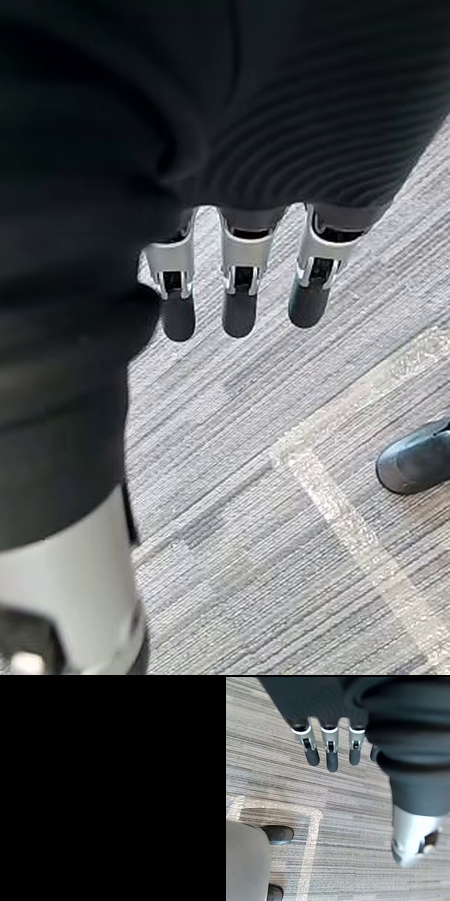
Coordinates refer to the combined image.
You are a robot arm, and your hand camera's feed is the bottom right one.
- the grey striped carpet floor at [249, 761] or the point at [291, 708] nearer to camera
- The point at [291, 708].
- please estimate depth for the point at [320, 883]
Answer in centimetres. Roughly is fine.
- Approximately 54 centimetres.
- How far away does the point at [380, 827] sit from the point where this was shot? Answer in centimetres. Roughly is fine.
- Approximately 64 centimetres.
